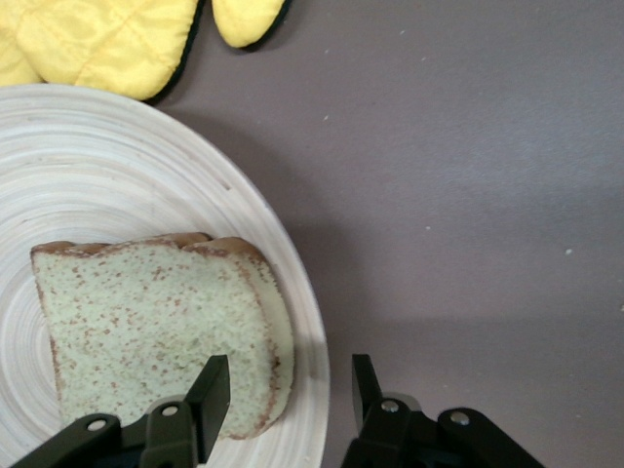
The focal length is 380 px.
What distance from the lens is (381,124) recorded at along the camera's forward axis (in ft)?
0.67

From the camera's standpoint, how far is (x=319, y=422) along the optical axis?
7.34 inches

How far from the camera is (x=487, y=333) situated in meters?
0.21

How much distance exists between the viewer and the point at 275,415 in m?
0.19

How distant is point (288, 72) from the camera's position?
0.21 metres

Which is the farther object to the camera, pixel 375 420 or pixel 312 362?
pixel 312 362

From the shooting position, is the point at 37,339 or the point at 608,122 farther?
the point at 37,339

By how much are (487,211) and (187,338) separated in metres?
0.17

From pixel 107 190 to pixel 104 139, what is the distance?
0.03 m

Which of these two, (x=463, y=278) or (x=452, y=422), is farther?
(x=463, y=278)

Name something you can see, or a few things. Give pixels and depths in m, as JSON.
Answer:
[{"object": "plate", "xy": [117, 165], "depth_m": 0.201}]

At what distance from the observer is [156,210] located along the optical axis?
20.7cm

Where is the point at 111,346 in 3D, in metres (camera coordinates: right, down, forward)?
(-0.109, 0.059, 0.201)

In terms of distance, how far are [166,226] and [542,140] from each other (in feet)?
0.68

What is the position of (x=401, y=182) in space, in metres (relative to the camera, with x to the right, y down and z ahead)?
(0.047, -0.029, 0.206)

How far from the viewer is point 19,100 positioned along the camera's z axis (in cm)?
19.1

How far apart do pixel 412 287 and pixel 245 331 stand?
9.4 centimetres

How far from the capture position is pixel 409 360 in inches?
8.36
